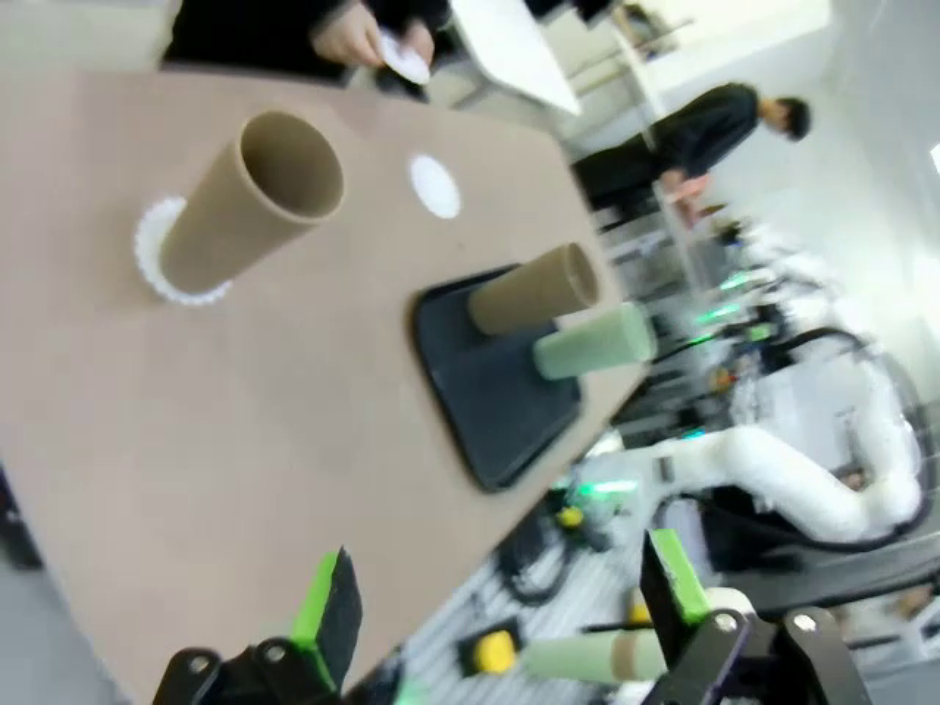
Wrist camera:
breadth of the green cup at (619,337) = 70 millimetres.
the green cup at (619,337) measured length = 179 millimetres.
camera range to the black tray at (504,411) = 701 millimetres.
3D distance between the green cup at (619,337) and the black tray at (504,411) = 185 millimetres.
